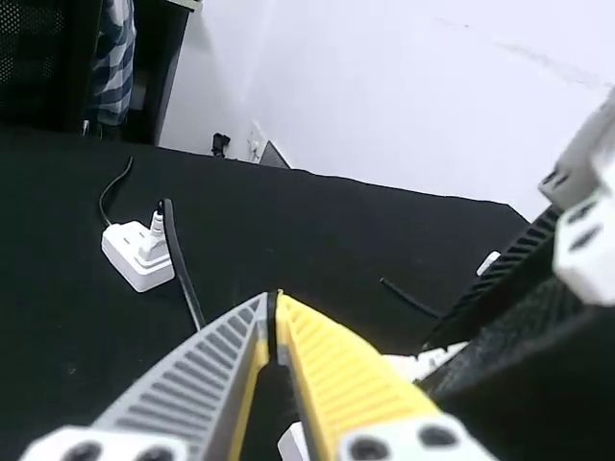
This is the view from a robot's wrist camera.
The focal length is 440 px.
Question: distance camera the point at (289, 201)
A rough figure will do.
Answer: Approx. 37 cm.

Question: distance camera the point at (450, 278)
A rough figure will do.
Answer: Approx. 37 cm.

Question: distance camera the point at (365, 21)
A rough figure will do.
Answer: Approx. 95 cm.

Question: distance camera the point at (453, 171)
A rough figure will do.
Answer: Approx. 81 cm.

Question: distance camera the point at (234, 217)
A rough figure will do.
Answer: Approx. 33 cm.

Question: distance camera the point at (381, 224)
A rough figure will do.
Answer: Approx. 39 cm.

